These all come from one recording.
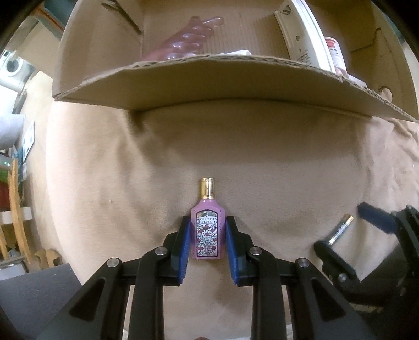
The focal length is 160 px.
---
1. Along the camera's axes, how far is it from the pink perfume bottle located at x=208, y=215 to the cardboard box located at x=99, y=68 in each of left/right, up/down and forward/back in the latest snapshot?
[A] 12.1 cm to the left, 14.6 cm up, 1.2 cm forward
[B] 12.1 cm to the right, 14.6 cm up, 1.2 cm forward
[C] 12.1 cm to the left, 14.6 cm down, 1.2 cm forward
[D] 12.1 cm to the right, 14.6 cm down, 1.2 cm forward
A
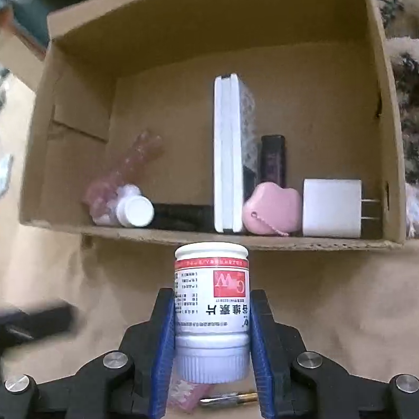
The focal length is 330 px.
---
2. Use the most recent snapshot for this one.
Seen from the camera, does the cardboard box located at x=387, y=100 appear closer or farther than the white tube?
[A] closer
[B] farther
A
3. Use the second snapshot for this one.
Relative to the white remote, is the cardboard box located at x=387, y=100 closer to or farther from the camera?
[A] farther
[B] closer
B
